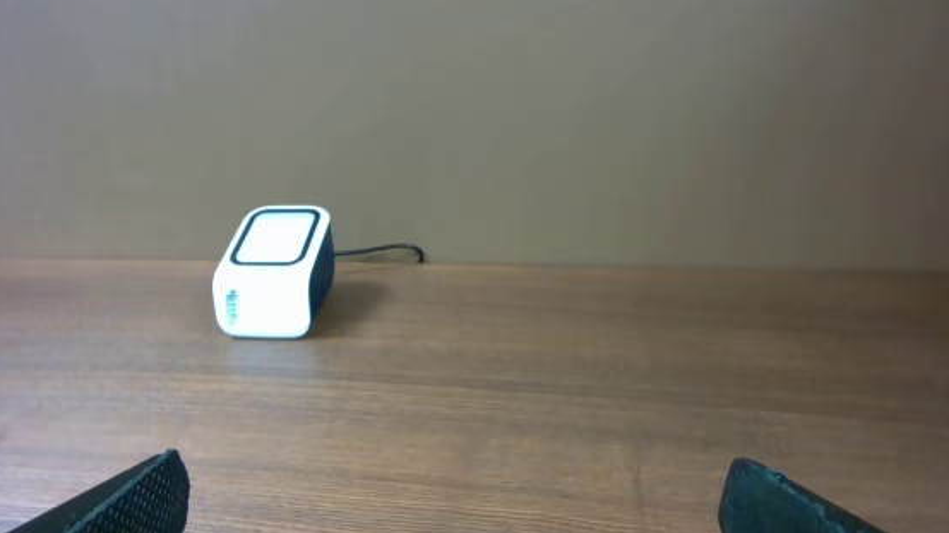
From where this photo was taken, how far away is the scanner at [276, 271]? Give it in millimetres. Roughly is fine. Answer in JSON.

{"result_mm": 491}

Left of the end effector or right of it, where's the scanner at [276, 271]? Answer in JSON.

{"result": "left"}

